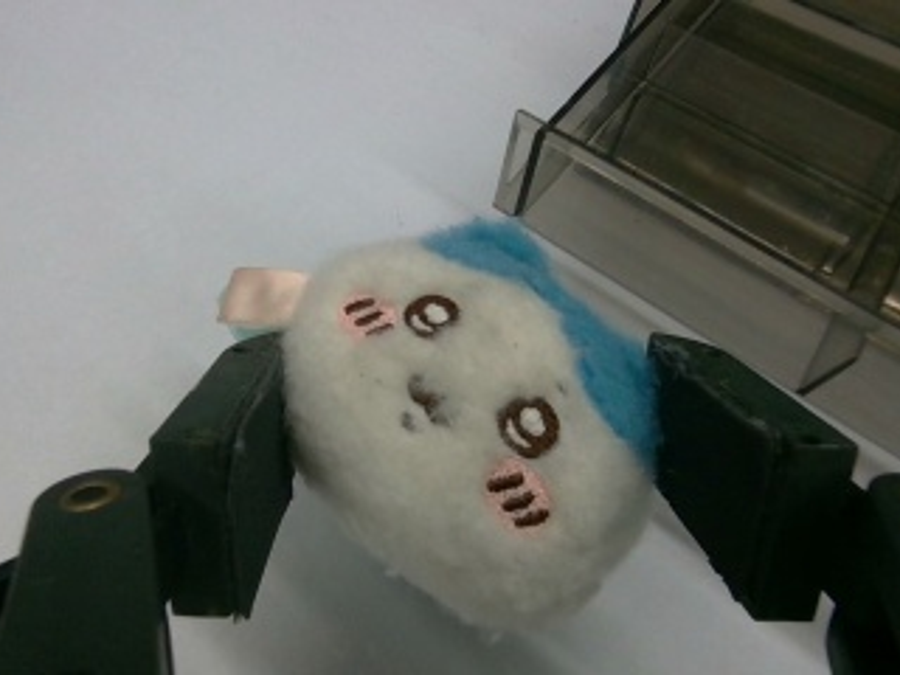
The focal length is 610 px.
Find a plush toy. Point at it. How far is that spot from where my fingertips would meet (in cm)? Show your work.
Where the fingertips would meet: pixel (463, 372), depth ~ 11.2 cm
Plush toy: pixel (476, 431), depth ~ 6.8 cm
Ahead = object depth - fingertip depth = 6.8 - 11.2 = -4.4 cm
Right of the fingertips ~ -0.2 cm
Down from the fingertips ~ 0.4 cm
Total distance = sqrt(ahead**2 + right**2 + down**2) = sqrt((-4.4)**2 + (-0.2)**2 + 0.4**2) = 4.4 cm
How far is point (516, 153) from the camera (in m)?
0.130
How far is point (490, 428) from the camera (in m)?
0.068
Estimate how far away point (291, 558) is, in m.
0.136
